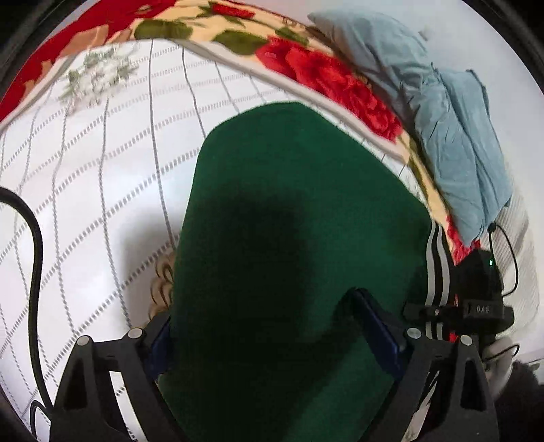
> What distance separates point column 147, row 92 from the camera? In cm, please.
Maybe 18.2 cm.
> What's the difference between how far point column 136, row 273 is and how far point column 347, row 301 is from the camera? In cm, please.
Point column 136, row 273 sits 3.1 cm further back.
> Can you tell me which is farther away, point column 414, row 313 or point column 428, row 125?
Point column 428, row 125, it's more distant.
> Tell me the distance between point column 329, row 79 and point column 147, row 92. In cm, please.
It's about 38.9 cm.
> Between point column 329, row 79 and point column 179, row 165, which is nearer the lens?
Point column 179, row 165 is nearer.
> Find the real distance, not the image one, between point column 428, row 125 and point column 347, row 301. In cm, please.
Roughly 66.2 cm.
